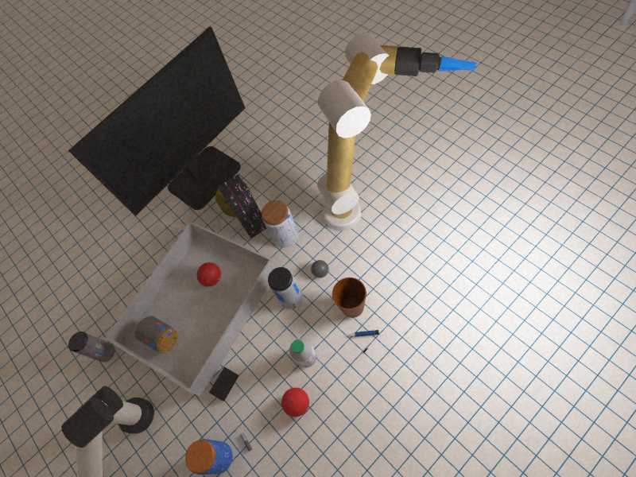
depth to the jar at [280, 223]: 1.21 meters.
Distance (the jar at [280, 223], the bottle at [303, 352]): 0.35 meters.
depth to the point at [14, 401]: 1.23 meters.
more remote of the point at [229, 289] and the bottle at [303, 352]: The point at [229, 289].
the point at [199, 195] depth estimate: 1.45 meters.
sensor-to-point at [160, 183] distance: 1.35 meters.
